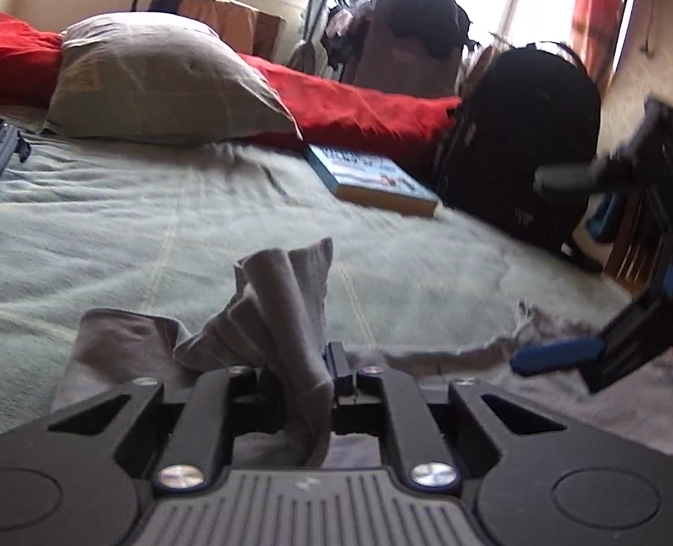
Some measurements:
What is the distance between the camera and the grey-green pillow at (162, 81), in cm? Number only.
Answer: 60.3
What is the depth value of the point at (14, 82), in cm? Number only.
Answer: 56.4
Of the garment at (288, 310) and the black backpack at (524, 138), which sits deeper in the scene?
Answer: black backpack
Estimate how far from the lens the point at (288, 353) is. Use cm. Number only.
Answer: 10.6
Could you check which is nearer to the camera, the point at (586, 126) or the point at (105, 270)?
Answer: point at (105, 270)
is the book at (369, 178) further away than 200 cm from cam
Write 1 for yes and 0 for no.
Answer: 0
Range to the point at (336, 189), in cm? Number only.
Answer: 64.3
Distance of the point at (416, 8) from the lens, in cm? Number only.
Answer: 166.4
